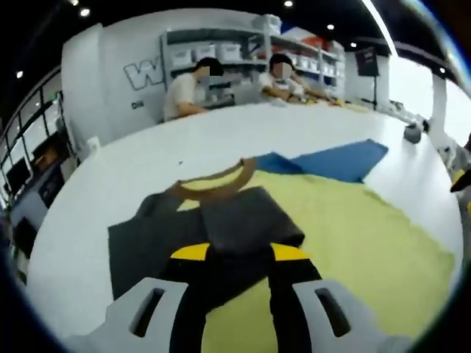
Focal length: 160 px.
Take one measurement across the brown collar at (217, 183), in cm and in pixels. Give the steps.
True span ≈ 12.1 cm
Edge pixels: (179, 197), (254, 171)
Apparent span = sqrt((254 - 179)^2 + (197 - 171)^2) = 79 px
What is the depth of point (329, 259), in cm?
11.6
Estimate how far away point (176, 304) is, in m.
0.044
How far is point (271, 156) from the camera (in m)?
0.273
